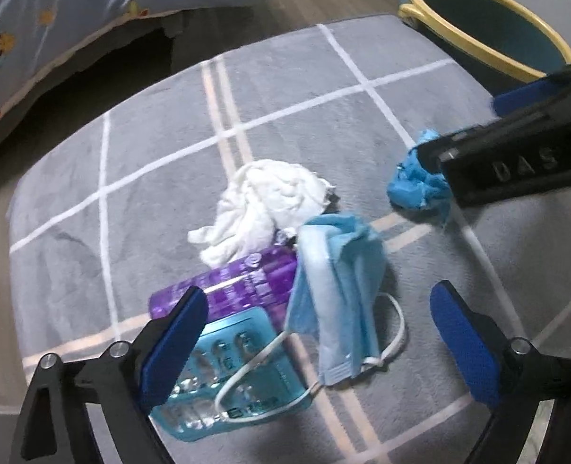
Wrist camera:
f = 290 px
How far is it from the grey checked cloth near 272,94 over to the crumpled white tissue near 268,203 in metres?
Answer:
Approximately 0.114 m.
Estimate, in the real 3D scene, the distance from the teal blister pack near 229,387 to the purple bottle near 244,282. [metres]
Answer:
Approximately 0.058 m.
camera to the light-blue face mask near 343,287 distance pls
[metres]
Answer:
Approximately 0.119 m.
